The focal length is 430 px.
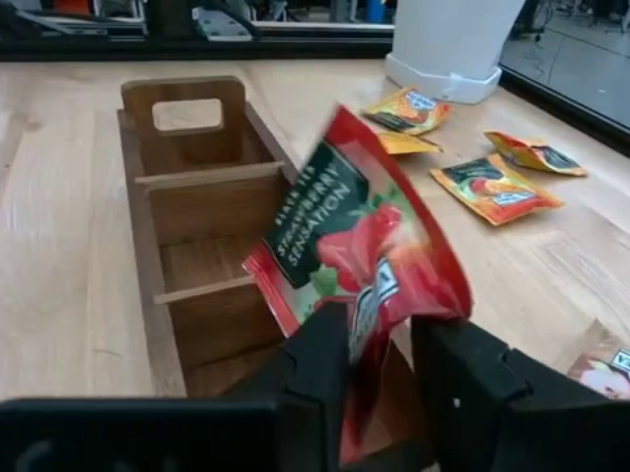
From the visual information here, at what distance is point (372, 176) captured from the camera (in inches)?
4.18

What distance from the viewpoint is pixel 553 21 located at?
4.662 m

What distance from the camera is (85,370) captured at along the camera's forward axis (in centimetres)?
17.2

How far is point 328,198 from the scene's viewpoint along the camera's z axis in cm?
11.6

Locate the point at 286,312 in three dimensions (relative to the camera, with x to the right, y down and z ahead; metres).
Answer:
(-0.008, 0.023, 0.128)

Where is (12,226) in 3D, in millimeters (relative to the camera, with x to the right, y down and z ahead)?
(-164, -5, 238)

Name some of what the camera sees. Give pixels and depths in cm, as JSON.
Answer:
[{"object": "red sachet", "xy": [356, 256], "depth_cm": 10.6}]

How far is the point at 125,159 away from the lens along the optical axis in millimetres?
220

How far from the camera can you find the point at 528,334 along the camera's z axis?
0.203 meters

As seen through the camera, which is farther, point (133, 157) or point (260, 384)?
point (133, 157)

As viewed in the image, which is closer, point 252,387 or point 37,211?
point 252,387

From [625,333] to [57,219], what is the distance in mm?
312

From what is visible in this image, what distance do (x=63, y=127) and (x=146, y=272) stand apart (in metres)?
0.236

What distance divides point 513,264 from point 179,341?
0.191 m

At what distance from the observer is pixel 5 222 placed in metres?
0.240

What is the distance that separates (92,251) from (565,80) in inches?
153.51

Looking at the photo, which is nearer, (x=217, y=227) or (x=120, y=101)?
(x=217, y=227)

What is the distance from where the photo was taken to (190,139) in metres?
0.277
